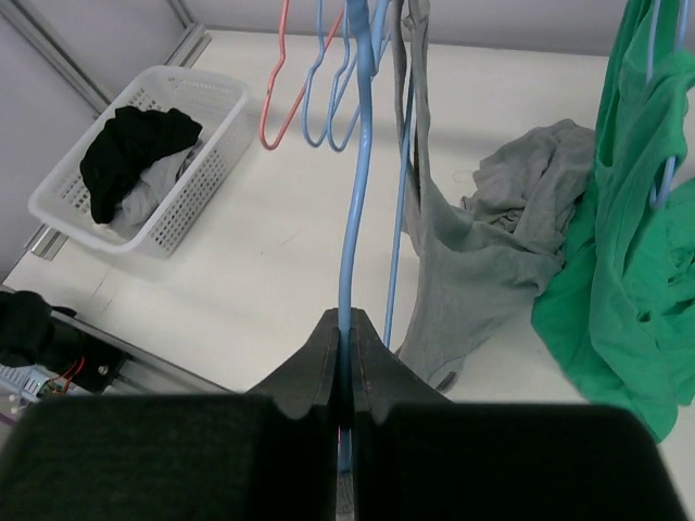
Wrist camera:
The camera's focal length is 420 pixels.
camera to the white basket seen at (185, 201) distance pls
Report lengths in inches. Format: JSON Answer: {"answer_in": 26.3}
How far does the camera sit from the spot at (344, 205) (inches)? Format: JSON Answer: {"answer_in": 26.4}
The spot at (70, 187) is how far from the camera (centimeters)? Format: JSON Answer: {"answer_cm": 72.4}
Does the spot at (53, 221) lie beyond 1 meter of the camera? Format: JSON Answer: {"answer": false}
